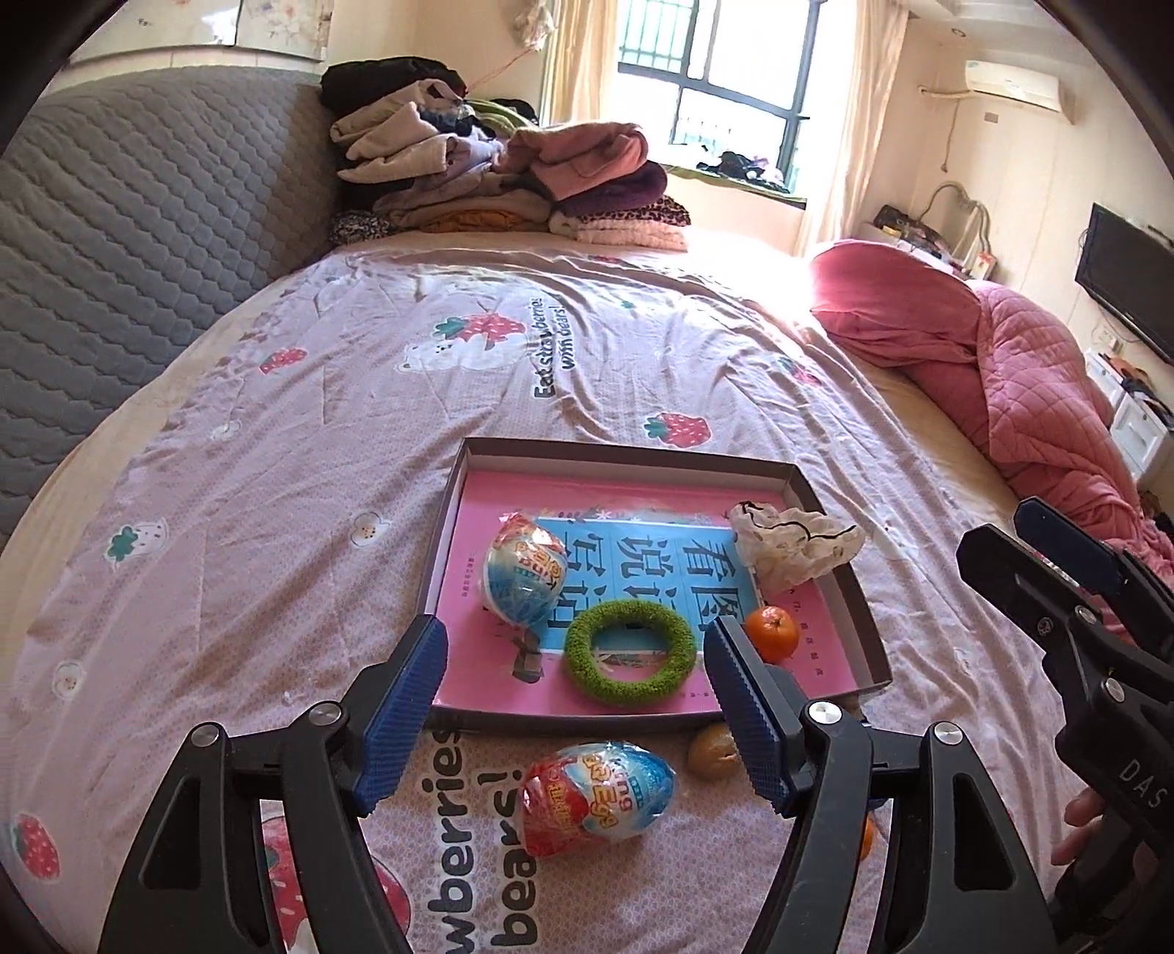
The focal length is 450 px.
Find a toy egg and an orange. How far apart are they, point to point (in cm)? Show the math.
Toy egg: at (523, 574), depth ≈ 24.7 cm
Orange: at (772, 630), depth ≈ 25.5 cm
Gap in the image plane ≈ 15.5 cm
Depth gap = 25.5 - 24.7 = 0.8 cm
Distance = √(gap in the image plane² + depth gap²) = √(15.5² + 0.8²) = 15.5 cm
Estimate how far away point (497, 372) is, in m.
0.480
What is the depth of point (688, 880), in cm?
16.6
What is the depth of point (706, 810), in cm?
19.7
